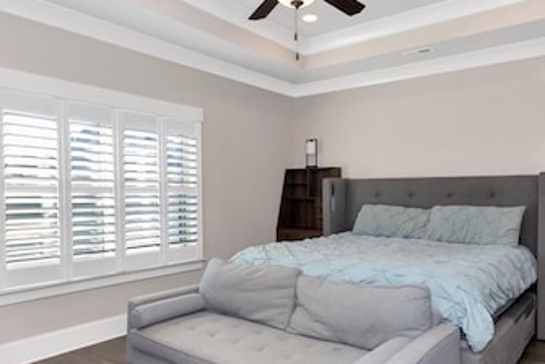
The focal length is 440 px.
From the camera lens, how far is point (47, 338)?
3.54 m

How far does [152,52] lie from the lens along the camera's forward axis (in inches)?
169

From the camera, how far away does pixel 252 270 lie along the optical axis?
117 inches

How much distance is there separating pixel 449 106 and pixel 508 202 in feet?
3.88

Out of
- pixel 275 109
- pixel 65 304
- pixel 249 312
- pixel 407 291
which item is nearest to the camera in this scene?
pixel 407 291

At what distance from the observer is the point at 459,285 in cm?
242

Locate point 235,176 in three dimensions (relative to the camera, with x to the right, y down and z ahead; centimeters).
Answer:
(-42, -5, 514)

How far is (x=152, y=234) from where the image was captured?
4270mm

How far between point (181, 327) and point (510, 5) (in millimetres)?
3738

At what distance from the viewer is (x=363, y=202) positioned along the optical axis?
5.19 meters

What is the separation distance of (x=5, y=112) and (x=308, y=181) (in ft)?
10.8

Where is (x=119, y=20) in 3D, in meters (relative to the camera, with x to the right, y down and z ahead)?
(-1.26, -1.34, 3.84)

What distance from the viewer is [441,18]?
165 inches

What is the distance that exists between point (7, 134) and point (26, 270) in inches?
40.3

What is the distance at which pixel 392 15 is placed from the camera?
4388mm

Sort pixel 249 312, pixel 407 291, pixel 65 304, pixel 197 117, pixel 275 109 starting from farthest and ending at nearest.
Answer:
pixel 275 109
pixel 197 117
pixel 65 304
pixel 249 312
pixel 407 291

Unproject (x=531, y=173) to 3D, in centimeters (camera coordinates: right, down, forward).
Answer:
(250, -8, 414)

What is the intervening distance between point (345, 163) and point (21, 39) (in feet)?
11.6

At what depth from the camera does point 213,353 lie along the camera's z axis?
8.00 feet

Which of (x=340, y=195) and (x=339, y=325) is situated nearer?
(x=339, y=325)

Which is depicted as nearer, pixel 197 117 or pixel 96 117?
pixel 96 117

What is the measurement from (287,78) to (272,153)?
941mm
